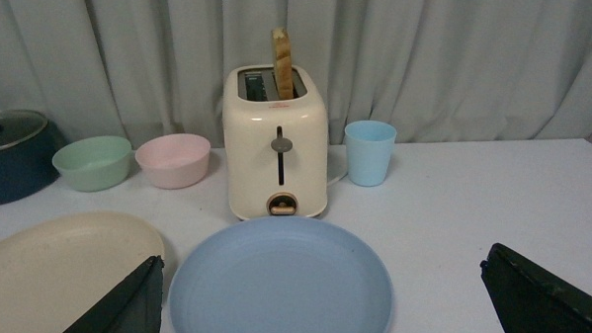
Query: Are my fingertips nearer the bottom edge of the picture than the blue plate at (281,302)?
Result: No.
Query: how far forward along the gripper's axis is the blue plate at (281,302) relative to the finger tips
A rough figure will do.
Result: 0.21 meters.
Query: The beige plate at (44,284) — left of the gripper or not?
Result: Yes.
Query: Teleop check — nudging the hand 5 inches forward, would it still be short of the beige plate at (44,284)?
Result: Yes.
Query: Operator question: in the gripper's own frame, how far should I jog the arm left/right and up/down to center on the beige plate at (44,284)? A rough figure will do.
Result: 0.27 meters to the left, 0.26 meters down.
